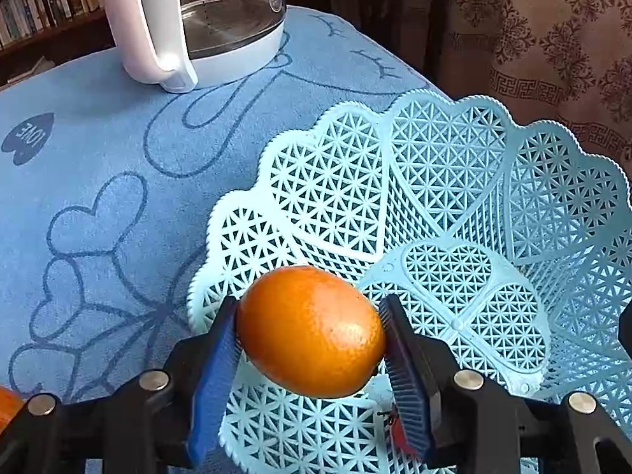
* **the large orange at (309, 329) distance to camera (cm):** 10
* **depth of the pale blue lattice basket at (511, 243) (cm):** 20
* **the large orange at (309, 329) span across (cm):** 4
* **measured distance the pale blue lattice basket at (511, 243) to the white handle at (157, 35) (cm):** 28
